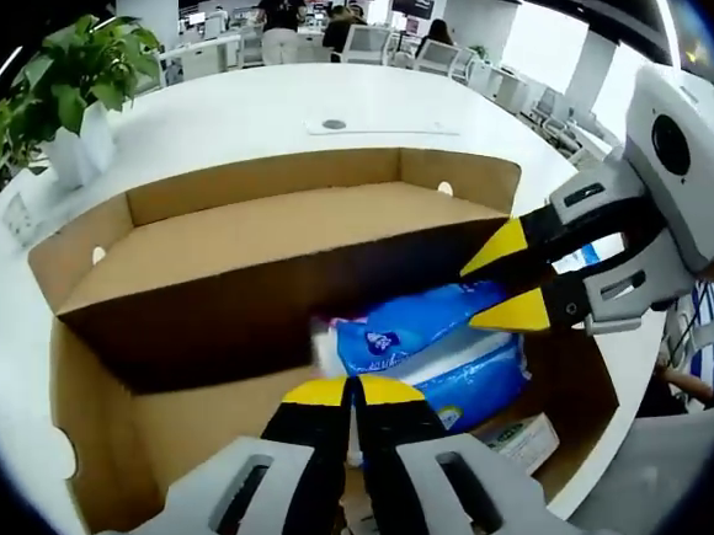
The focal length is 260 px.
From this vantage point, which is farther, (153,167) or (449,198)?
(153,167)

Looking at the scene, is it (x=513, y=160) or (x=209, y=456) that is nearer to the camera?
(x=209, y=456)

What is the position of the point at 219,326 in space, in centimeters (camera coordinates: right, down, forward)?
(-7.2, 3.1, 12.1)

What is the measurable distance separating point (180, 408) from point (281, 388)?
0.255ft

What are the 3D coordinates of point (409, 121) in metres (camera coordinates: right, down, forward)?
(0.099, -0.274, 0.428)

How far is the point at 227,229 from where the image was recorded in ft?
0.50

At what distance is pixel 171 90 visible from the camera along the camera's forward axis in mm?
510

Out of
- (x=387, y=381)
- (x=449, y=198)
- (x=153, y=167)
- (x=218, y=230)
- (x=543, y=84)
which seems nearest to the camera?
(x=387, y=381)

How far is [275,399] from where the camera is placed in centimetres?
14.8

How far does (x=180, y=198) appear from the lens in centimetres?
19.7

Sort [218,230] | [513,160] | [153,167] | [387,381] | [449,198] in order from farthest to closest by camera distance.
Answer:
1. [513,160]
2. [153,167]
3. [449,198]
4. [218,230]
5. [387,381]

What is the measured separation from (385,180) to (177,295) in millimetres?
233

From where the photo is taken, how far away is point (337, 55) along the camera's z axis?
1.86m

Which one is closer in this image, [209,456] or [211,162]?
[209,456]

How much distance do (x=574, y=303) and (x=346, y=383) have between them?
110 mm

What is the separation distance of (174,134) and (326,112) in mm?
284

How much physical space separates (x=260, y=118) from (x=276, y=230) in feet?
1.15

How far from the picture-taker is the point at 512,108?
3.39 metres

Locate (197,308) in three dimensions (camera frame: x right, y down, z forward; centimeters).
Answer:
(-7.5, 2.0, 10.5)

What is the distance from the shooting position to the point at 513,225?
0.12 meters

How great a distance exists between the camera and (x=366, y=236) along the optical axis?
122 millimetres

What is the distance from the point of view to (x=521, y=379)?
12.3 cm

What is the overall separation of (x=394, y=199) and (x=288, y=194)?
3.97 inches
